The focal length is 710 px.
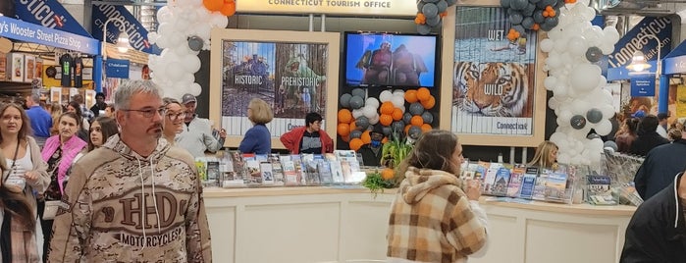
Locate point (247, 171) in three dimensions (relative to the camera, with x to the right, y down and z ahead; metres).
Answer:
(-0.74, 0.31, 5.58)

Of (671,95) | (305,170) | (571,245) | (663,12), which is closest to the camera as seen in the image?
(571,245)

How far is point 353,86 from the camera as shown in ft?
24.8

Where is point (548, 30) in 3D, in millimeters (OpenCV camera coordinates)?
(2048, -1004, 7137)

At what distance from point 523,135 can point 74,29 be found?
918 centimetres

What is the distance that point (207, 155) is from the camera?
585 cm

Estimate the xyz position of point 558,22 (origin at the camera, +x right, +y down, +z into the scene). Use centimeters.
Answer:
(215, -109, 712)

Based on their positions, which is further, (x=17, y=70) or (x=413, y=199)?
(x=17, y=70)

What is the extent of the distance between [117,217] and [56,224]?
0.19 m

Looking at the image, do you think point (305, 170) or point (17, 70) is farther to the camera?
point (17, 70)

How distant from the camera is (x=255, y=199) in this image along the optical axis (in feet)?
17.8

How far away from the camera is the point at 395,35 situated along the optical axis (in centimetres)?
739

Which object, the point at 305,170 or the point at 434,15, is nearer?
the point at 305,170

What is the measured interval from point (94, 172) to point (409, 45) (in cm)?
540

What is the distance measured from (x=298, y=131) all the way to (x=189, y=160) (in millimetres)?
4553

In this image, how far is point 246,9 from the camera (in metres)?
7.36

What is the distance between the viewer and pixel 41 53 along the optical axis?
14.2 meters

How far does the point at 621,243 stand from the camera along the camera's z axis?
4746mm

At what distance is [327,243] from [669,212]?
351 cm

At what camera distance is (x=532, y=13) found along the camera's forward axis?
23.2ft

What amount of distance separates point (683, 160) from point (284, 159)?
2.94 m

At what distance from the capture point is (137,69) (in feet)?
62.6

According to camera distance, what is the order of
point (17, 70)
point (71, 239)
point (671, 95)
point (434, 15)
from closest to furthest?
point (71, 239), point (434, 15), point (17, 70), point (671, 95)
